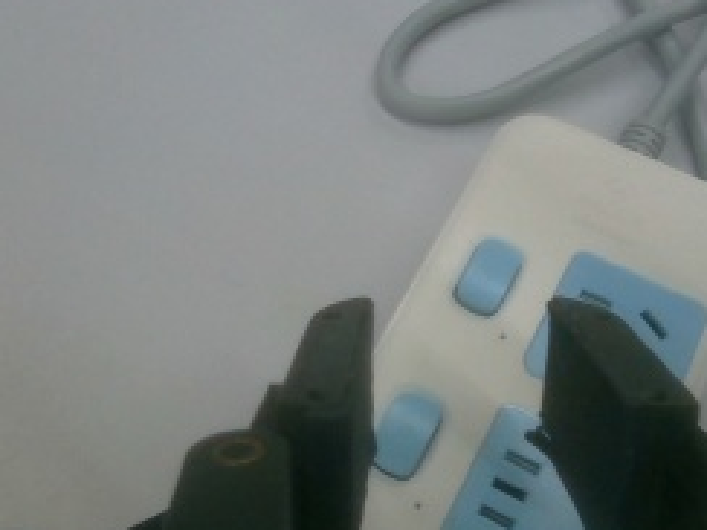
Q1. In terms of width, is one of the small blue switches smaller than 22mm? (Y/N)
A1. Y

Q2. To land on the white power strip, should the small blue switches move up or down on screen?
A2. Down

